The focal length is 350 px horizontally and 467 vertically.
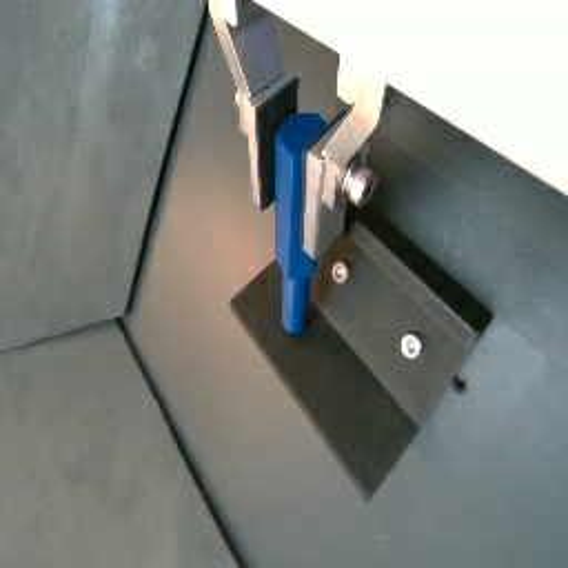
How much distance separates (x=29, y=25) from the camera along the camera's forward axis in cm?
28.1

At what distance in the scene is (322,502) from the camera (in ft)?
0.764

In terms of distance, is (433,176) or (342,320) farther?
(342,320)

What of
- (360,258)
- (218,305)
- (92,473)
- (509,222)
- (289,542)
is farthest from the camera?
(92,473)

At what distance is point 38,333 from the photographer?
0.383 metres

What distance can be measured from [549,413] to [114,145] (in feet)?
1.125

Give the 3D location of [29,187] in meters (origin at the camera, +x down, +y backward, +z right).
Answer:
(-0.069, -0.327, -0.236)

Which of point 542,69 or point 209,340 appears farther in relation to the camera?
point 209,340

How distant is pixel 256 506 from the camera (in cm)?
27.2

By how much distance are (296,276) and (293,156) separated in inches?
2.11

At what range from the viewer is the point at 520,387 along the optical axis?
161 millimetres

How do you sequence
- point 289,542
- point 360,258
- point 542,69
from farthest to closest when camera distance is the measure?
1. point 289,542
2. point 360,258
3. point 542,69

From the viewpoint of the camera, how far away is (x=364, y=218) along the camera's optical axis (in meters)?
0.168

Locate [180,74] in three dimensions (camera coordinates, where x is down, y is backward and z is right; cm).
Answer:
(-13.3, -29.2, -8.2)

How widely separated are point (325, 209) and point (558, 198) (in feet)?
0.351

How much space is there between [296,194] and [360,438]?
10.6cm

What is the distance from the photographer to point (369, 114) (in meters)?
0.101

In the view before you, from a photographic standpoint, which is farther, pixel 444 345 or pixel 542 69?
pixel 444 345

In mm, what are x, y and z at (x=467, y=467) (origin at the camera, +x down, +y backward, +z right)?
(71, -176, 97)

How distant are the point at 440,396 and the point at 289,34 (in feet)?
0.639

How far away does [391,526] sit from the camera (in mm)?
203

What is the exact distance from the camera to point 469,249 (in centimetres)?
17.2

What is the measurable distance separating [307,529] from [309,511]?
0.011 m
